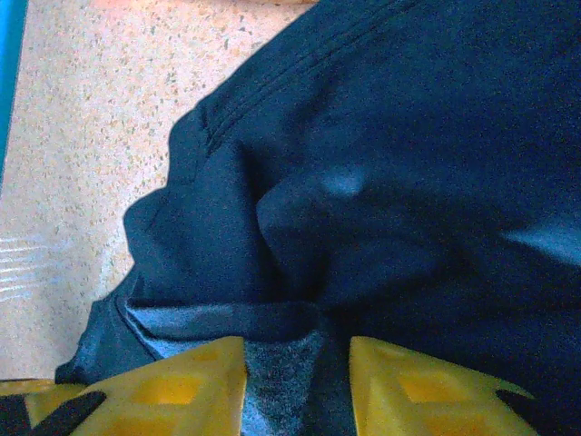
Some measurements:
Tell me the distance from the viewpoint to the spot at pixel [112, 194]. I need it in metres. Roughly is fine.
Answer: 0.22 metres
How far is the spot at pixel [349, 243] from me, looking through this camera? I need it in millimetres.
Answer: 95 millimetres
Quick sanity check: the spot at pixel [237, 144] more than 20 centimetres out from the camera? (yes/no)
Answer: no
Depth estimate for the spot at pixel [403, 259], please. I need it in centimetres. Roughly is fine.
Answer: 9 centimetres
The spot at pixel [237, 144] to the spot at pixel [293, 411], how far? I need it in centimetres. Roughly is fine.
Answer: 8 centimetres
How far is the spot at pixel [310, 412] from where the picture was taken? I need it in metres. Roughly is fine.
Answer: 0.09 metres
